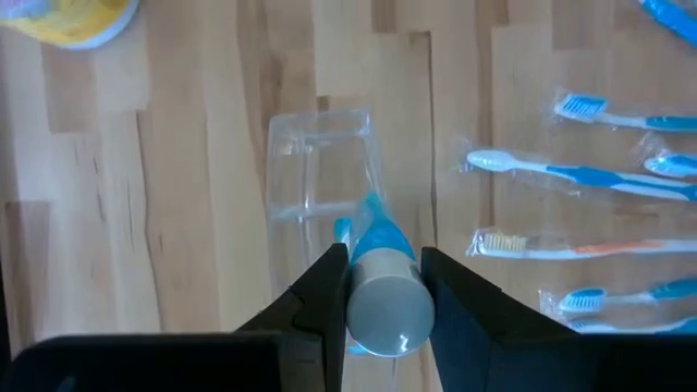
What distance is there between pixel (420, 129) and pixel (526, 150)?
[a] 719 mm
[b] 80 mm
[c] 166 mm
[d] 345 mm
[b] 80 mm
Give an estimate of the distance between pixel (602, 284) and pixel (502, 76).
[a] 173 mm
[b] 300 mm
[c] 520 mm
[d] 99 mm
[a] 173 mm
For the log: distance between pixel (106, 294) and pixel (635, 183)?
[a] 417 mm
[b] 904 mm
[a] 417 mm
